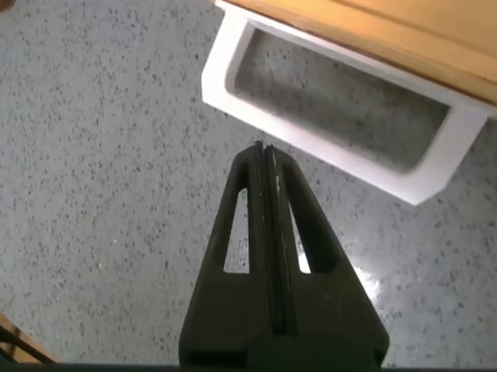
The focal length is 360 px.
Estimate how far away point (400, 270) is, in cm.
22.5
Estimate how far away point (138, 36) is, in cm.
27.8
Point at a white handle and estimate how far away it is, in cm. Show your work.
Position in the image: (413, 184)
Endpoints: (209, 55), (461, 158)
Size in the image = √((461 - 209)² + (158 - 55)²) = 272 px
Actual size ≈ 14.4 cm
Distance = focal length · actual size / size in the image = 360 · 14.4 / 272 = 19.1 cm
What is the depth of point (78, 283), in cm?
32.7
